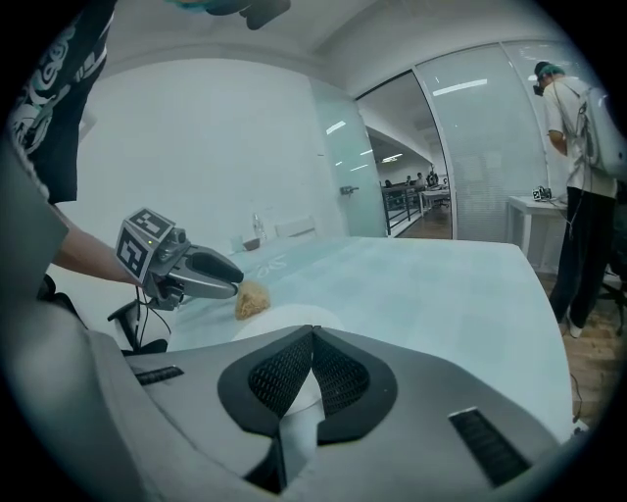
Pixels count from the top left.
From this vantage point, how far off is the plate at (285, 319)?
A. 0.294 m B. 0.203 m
B
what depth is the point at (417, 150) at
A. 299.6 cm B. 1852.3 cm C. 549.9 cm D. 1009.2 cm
A
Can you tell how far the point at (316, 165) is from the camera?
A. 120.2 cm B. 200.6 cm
A
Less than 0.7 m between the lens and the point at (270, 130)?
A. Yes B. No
B
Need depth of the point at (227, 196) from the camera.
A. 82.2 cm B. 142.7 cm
A
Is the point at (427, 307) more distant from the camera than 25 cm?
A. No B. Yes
A
